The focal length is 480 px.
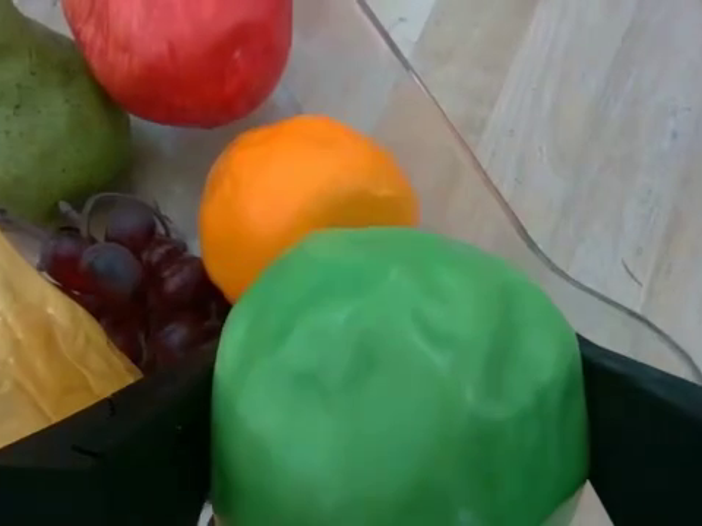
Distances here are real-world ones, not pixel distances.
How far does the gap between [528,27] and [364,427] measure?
240 mm

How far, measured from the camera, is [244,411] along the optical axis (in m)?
0.072

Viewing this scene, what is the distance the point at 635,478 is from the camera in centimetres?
7.7

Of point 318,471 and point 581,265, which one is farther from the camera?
point 581,265

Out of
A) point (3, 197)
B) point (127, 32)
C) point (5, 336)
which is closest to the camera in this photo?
point (5, 336)

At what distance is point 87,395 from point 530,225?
0.594ft

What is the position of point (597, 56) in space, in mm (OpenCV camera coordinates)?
(122, -103, 236)

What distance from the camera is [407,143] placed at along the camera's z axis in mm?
219

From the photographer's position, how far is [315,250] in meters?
0.087

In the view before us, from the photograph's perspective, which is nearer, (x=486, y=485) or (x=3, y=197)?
(x=486, y=485)

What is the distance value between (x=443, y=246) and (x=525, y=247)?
136 millimetres

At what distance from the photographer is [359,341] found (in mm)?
72

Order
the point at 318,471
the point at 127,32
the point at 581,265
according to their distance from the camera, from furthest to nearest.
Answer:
the point at 581,265 → the point at 127,32 → the point at 318,471

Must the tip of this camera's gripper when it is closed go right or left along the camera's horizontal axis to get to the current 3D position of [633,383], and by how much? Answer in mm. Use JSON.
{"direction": "right", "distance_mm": 38}

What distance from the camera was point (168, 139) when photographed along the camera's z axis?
21.3 cm

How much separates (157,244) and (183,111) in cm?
4.7

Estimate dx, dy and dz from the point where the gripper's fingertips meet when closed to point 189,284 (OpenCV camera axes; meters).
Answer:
(-0.058, -0.014, 0.035)

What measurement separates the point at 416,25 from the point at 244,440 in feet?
0.739

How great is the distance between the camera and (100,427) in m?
0.064

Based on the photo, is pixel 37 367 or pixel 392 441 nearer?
pixel 392 441

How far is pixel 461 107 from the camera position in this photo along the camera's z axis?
225 millimetres

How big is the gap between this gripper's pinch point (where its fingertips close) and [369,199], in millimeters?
44

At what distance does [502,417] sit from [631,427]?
25 millimetres

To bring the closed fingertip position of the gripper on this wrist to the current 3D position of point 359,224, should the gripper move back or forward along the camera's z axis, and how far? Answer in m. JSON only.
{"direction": "forward", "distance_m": 0.021}

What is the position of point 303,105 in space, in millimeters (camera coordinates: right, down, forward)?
(-22, -74, 222)

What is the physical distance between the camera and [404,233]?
9.0cm

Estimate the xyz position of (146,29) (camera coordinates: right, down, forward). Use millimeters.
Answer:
(-59, -67, 135)
